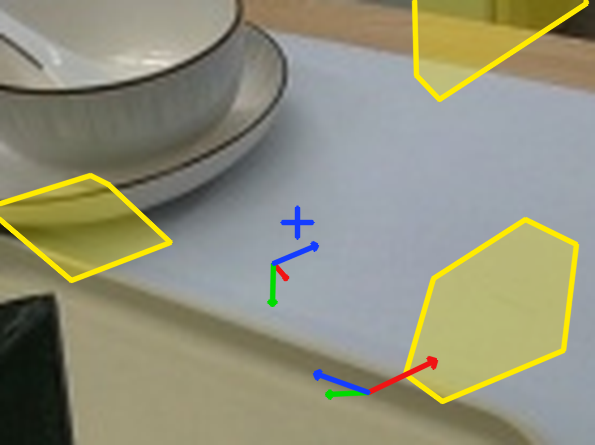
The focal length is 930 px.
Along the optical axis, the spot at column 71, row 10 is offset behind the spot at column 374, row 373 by 14cm.
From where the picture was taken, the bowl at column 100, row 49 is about 43cm away.
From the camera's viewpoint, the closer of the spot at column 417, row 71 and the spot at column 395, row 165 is the spot at column 395, row 165.
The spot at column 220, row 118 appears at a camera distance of 39cm.
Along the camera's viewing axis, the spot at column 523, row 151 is 41cm out.
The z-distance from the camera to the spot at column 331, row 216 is 38cm.
